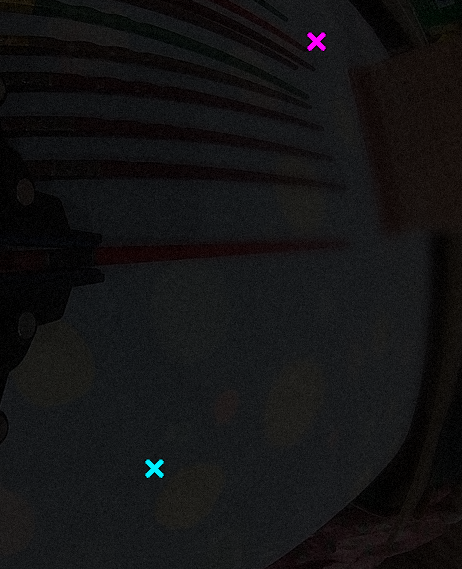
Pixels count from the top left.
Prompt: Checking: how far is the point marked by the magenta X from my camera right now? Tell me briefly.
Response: Approximately 25.3 centimeters.

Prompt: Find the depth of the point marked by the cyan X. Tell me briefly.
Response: 14.2 centimeters, roughly.

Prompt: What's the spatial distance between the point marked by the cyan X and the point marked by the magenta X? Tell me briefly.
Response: About 36.0 centimeters.

